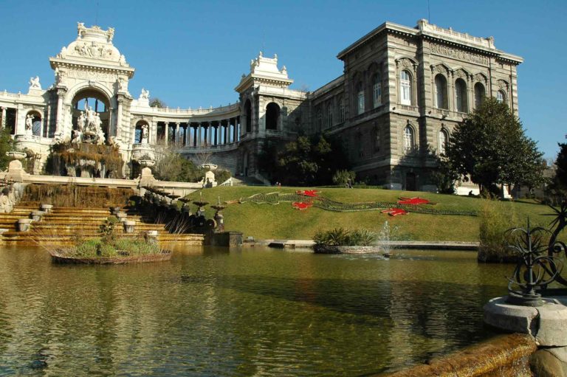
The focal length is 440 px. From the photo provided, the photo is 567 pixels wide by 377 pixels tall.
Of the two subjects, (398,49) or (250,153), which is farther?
(250,153)

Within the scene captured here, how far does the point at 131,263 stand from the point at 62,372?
10101mm

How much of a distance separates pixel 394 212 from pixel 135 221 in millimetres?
18920

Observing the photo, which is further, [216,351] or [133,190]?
[133,190]

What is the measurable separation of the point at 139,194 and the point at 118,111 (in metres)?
41.9

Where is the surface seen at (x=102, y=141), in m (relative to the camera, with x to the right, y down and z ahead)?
(-21.30, -5.58, 52.12)

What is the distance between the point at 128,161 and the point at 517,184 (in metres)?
52.0

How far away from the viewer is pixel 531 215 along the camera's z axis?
33062 millimetres

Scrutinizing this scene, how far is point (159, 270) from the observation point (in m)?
12.7

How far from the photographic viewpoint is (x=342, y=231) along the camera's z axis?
22.2 m

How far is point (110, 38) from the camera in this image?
3100 inches

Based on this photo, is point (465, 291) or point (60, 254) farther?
point (60, 254)

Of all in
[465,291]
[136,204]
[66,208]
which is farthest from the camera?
[136,204]

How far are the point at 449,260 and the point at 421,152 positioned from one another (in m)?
37.7

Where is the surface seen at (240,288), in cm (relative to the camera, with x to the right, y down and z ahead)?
(-96, 221, 980)

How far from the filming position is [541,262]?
6.46m

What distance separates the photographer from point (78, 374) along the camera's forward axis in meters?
4.41

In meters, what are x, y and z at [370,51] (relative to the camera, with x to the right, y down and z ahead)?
(11.04, -17.32, 55.72)

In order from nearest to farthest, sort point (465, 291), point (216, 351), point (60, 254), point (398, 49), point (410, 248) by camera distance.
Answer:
point (216, 351) → point (465, 291) → point (60, 254) → point (410, 248) → point (398, 49)

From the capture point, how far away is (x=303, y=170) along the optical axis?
56.6 m

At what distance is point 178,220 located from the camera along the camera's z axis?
29.2 meters

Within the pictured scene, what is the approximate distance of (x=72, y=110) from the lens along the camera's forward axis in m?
76.7

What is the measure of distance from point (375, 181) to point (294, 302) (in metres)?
46.9
